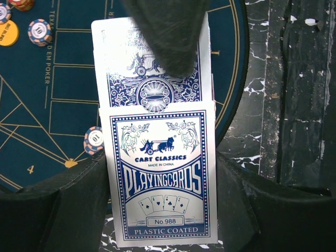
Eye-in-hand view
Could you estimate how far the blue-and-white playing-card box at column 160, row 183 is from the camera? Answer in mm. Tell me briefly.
I'd estimate 119 mm.
